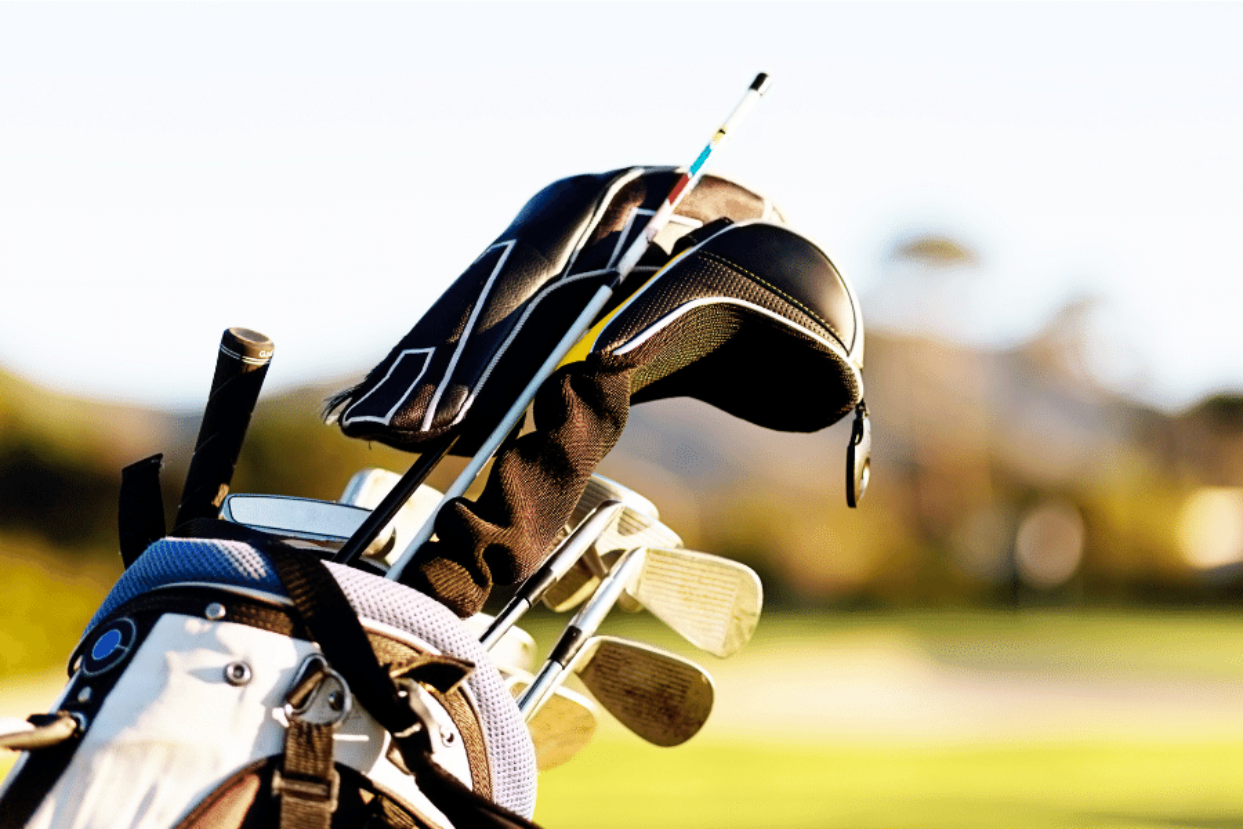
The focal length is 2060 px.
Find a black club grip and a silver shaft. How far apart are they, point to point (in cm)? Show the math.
Black club grip: pixel (224, 422), depth ≈ 118.3 cm
Silver shaft: pixel (579, 325), depth ≈ 114.4 cm
Offset across the image ≈ 21.1 cm
Depth offset = 118.3 − 114.4 = 3.9 cm
Distance = √(offset across the image² + depth offset²) = √(21.1² + 3.9²) = 21.5 cm
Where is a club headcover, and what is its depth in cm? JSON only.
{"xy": [525, 304], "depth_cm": 115.1}
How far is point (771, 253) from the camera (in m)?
1.15
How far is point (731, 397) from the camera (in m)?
1.23
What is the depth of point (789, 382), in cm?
118.6
